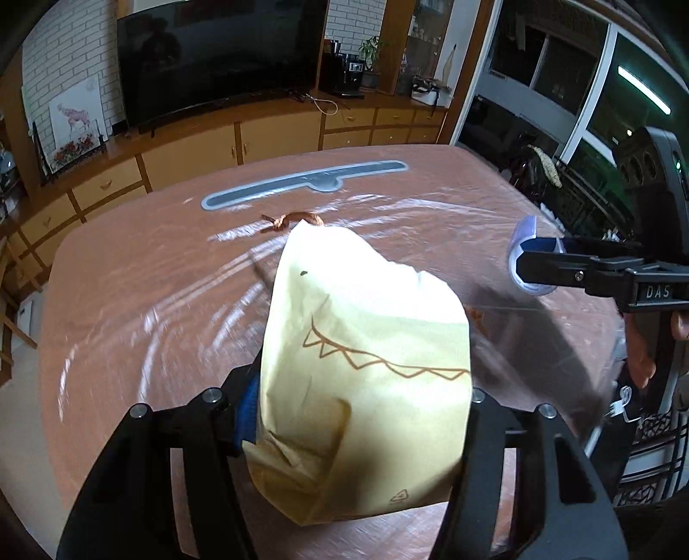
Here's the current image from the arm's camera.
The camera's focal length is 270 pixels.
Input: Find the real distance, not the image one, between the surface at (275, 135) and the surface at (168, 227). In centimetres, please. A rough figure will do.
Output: 148 cm
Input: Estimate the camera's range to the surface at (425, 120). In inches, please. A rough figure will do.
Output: 79 in
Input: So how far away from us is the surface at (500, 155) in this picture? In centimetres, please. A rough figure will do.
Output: 231 cm
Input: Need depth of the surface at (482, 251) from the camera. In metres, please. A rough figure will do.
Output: 0.25 m
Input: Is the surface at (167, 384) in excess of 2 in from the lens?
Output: yes
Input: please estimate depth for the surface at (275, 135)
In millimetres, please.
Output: 1401 mm
